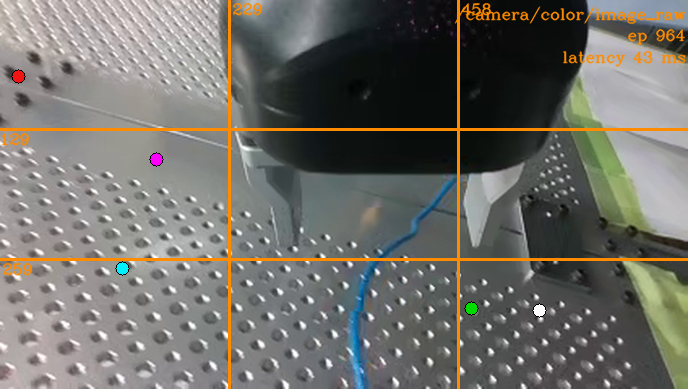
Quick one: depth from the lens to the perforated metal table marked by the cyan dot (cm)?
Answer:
Maybe 29.8 cm.
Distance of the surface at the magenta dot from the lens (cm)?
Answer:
Estimated at 37.3 cm.
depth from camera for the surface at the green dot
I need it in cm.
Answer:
Maybe 33.9 cm.
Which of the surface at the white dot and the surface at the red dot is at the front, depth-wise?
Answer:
The surface at the white dot is closer to the camera.
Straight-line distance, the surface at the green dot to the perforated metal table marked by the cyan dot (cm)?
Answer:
About 22.7 cm.
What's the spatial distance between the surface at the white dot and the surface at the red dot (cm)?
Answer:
Around 45.0 cm, point to point.
